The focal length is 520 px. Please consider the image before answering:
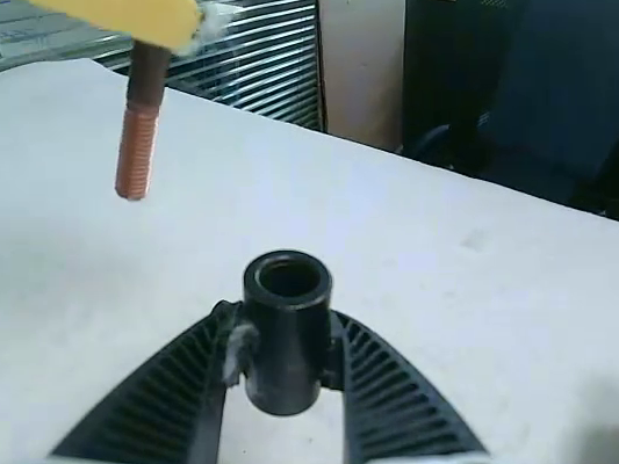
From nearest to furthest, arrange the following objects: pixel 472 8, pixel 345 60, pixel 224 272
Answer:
pixel 224 272
pixel 472 8
pixel 345 60

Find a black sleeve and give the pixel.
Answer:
(286, 295)

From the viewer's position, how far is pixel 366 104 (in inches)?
72.32

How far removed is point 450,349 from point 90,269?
0.23 meters

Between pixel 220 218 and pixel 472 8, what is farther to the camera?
pixel 472 8

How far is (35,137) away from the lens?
0.52 meters

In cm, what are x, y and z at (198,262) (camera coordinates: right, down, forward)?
(-7.6, 2.1, 35.5)

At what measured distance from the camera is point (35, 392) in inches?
10.26

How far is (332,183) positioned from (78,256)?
0.693 ft

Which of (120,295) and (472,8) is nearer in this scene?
(120,295)

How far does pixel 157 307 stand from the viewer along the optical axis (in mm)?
316

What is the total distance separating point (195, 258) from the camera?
359 millimetres

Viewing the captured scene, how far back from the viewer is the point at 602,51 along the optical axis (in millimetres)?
554

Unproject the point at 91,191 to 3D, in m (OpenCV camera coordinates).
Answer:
(-0.181, -0.033, 0.432)

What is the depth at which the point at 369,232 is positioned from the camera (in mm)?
390

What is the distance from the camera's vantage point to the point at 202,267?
35.2 centimetres

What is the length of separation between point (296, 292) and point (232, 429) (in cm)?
14.9

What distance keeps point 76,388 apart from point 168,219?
0.16 m
